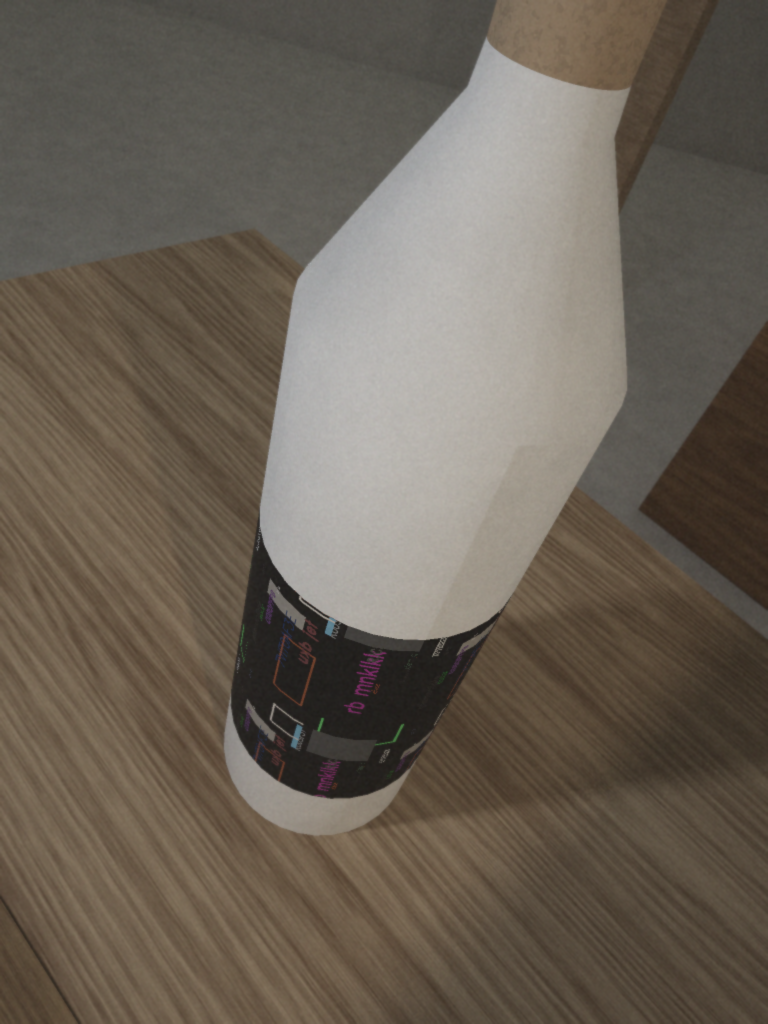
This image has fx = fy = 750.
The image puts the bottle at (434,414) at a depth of 6.3 in.
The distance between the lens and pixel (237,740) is 12.2 in.
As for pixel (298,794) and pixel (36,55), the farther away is pixel (36,55).
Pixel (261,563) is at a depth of 9.3 in.
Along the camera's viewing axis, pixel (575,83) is 5.4 in out.
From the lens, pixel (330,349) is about 6.6 in away.
